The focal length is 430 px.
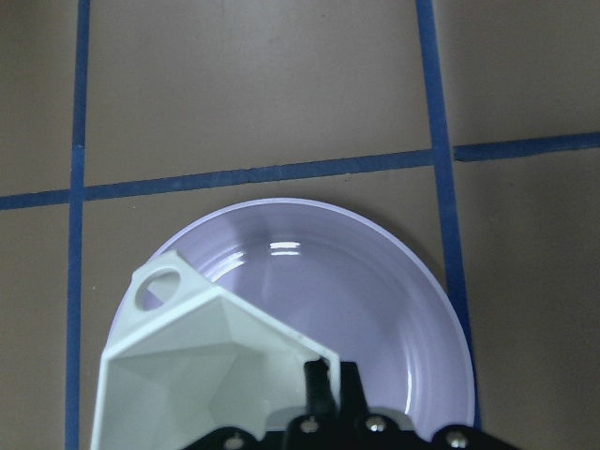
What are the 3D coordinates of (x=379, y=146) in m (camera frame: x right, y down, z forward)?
(0.045, -0.047, 0.263)

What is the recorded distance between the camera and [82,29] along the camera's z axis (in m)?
0.311

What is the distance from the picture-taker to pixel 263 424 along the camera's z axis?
0.591ft

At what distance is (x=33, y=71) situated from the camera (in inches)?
12.34

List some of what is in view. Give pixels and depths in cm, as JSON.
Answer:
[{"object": "cup", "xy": [202, 376], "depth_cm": 18.6}, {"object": "plate", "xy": [375, 281], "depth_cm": 24.3}]

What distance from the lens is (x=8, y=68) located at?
1.042ft

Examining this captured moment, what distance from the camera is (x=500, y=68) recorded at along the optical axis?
0.256 metres

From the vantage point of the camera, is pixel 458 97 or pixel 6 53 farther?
pixel 6 53

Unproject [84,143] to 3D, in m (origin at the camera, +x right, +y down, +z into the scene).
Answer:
(-0.151, -0.055, 0.298)

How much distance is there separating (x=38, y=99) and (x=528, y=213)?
33.3 centimetres

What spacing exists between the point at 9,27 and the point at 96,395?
0.903 feet

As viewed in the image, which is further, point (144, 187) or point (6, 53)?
point (6, 53)

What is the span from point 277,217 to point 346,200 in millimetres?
45

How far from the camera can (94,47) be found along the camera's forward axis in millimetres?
307

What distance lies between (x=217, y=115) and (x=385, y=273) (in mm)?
148

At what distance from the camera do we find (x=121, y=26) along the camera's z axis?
30.6 cm

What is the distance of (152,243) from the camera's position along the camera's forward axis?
0.280 metres

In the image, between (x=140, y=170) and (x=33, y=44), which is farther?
(x=33, y=44)
